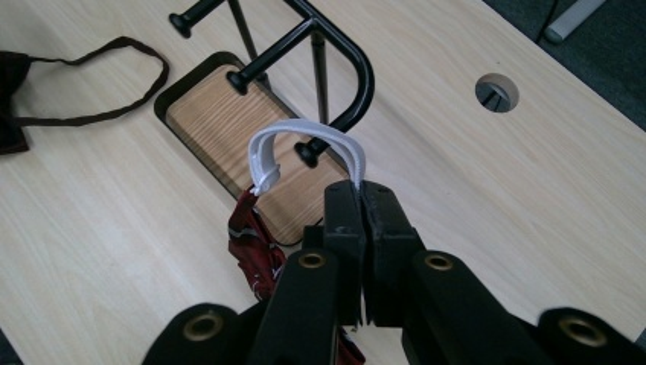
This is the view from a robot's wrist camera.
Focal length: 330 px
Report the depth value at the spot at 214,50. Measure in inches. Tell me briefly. The camera is separated from the spot at 214,50 by 15in.
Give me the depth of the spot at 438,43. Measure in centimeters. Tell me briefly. Along the camera's viewing axis, the spot at 438,43 is 38cm out.
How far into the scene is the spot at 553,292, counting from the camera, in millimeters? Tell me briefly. The camera is separated from the spot at 553,292 by 316mm.
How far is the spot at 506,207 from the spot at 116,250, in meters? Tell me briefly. Going straight from the spot at 506,207 to the spot at 116,250 covers 0.39m.
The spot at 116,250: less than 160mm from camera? no
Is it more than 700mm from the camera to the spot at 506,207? no
